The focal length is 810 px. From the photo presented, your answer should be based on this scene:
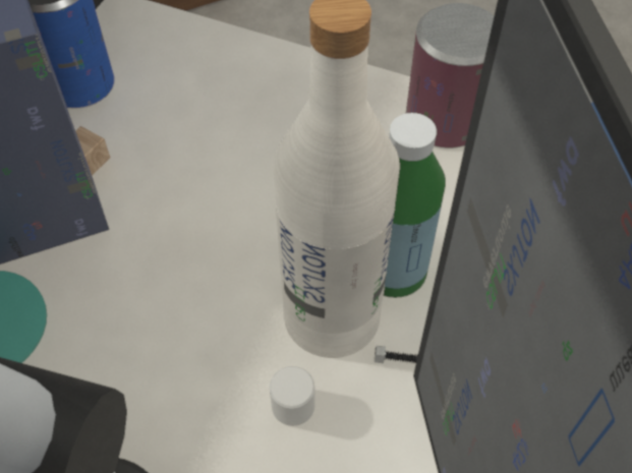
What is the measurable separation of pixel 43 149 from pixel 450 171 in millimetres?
344

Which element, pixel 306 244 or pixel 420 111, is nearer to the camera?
pixel 306 244

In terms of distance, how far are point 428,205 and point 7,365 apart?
0.954ft

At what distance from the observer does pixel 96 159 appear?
715 millimetres

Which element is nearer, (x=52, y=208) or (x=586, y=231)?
(x=586, y=231)

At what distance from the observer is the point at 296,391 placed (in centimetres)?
56.7

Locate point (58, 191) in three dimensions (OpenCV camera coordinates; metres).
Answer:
(-0.199, -0.035, 0.628)

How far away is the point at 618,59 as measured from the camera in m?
0.20

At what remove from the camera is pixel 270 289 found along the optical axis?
2.150 feet

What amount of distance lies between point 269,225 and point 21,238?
0.657 feet

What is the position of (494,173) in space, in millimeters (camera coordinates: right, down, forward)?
(63, -22, 288)

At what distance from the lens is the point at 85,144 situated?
0.71 meters

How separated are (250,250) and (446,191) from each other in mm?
179

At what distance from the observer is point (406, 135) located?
52.5 cm

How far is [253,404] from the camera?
1.967 ft

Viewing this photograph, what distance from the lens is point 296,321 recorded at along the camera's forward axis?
0.60m

